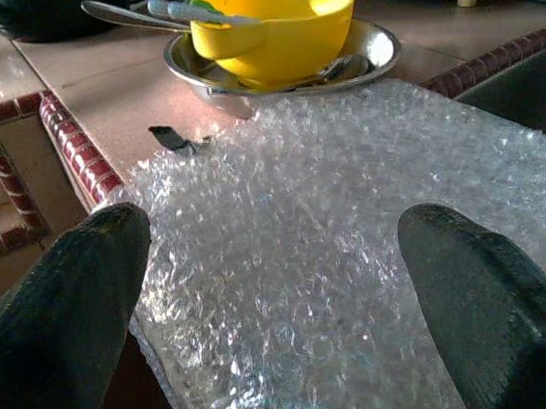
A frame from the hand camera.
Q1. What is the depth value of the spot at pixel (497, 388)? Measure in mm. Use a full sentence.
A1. The spot at pixel (497, 388) has a depth from the camera of 63 millimetres.

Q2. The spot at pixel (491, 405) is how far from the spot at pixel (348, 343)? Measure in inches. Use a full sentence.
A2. The actual distance between the spot at pixel (348, 343) and the spot at pixel (491, 405) is close to 2.0 inches.

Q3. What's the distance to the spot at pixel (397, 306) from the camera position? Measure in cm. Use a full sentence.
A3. The spot at pixel (397, 306) has a depth from the camera of 11.9 centimetres.

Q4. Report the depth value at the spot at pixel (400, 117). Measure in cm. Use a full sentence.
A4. The range from the camera to the spot at pixel (400, 117) is 20.2 centimetres.

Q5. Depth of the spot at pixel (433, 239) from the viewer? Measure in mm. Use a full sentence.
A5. The camera sees the spot at pixel (433, 239) at a depth of 85 millimetres.

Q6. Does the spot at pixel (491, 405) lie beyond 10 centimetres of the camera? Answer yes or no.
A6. No.

